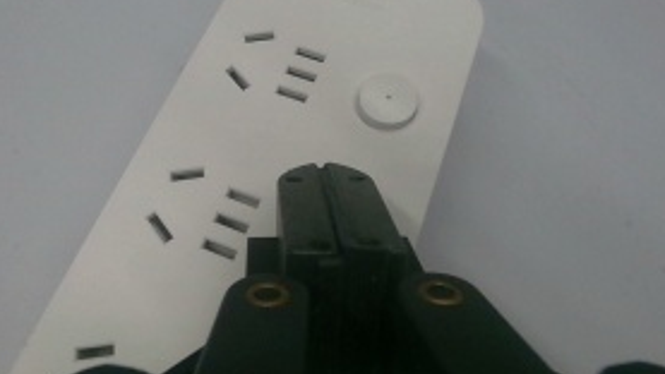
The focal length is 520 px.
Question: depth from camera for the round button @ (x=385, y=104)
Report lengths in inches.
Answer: around 4.9 in

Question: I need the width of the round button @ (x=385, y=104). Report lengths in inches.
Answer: around 0.6 in

